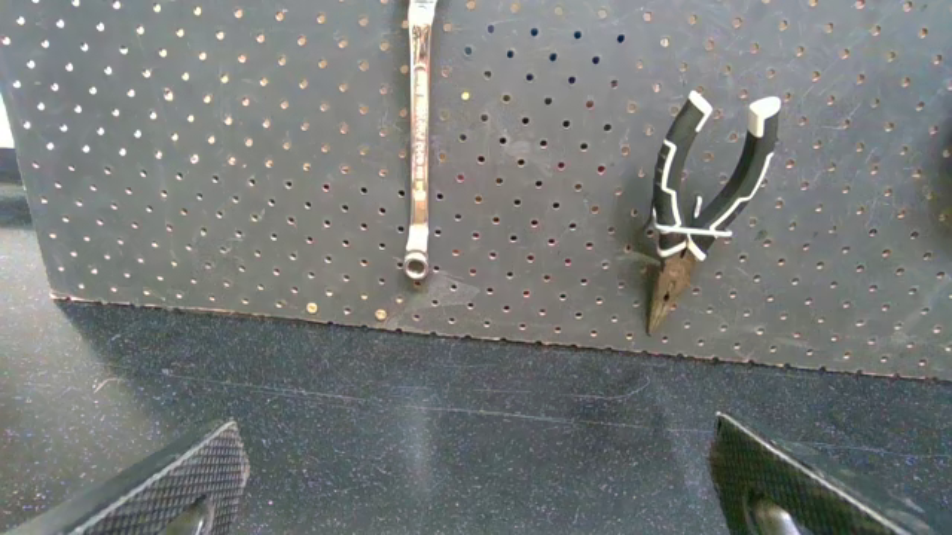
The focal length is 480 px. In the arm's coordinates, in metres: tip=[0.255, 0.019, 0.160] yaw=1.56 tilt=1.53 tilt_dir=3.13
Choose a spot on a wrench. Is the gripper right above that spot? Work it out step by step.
Wrench: at (418, 141)
Where the gripper would land: below the picture
Offset right in the picture ≈ -0.047 m
Offset up in the picture ≈ 0.237 m
Picture right, in the arm's axes = (cos(yaw), sin(yaw)) = (cos(1.56), sin(1.56)) = (0.011, 1.000)
Picture up, in the arm's axes = (-sin(yaw), cos(yaw)) = (-1.000, 0.011)
Move = offset right × picture right + offset up × picture up = -0.047 × (0.011, 1.000) + 0.237 × (-1.000, 0.011) = (-0.238, -0.044) m
New position = tip + move = (0.255, 0.019) + (-0.238, -0.044) = (0.017, -0.025) m
Length of the move = √((-0.238)² + (-0.044)²) = 0.242 m
Lined up (within 0.02 m)? 0.242 ≥ 0.02, so no
